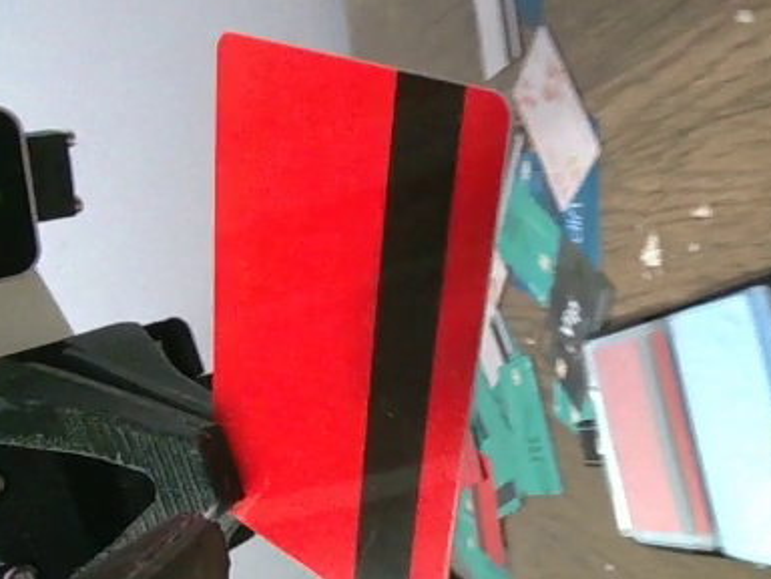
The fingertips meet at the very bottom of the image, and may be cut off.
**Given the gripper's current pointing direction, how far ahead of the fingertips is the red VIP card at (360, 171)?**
29 millimeters

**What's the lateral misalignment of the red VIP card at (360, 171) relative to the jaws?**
20 millimeters to the left

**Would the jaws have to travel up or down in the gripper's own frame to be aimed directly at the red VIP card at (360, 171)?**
up

